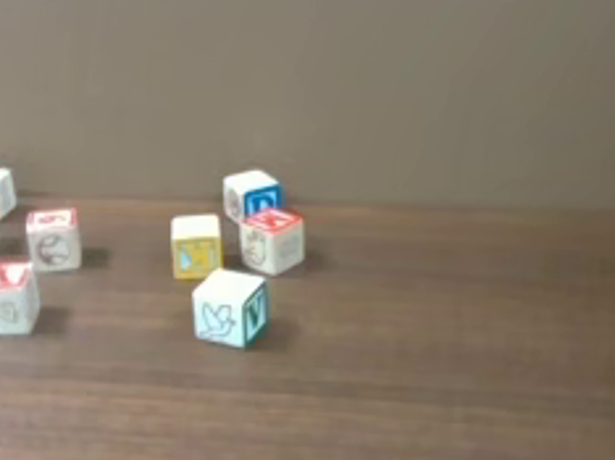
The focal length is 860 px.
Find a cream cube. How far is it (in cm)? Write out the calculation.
Pixel: (3, 290)
Opposite edges: (5, 264), (5, 335)
Span in pixels = 335 - 264 = 71 px
Physical span ≈ 4.0 cm
Distance from the camera = focal length * physical span / span in pixels = 860 * 4.0 / 71 = 48.5 cm
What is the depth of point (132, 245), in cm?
57.2
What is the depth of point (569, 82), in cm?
58.6
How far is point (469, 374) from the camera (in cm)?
43.8
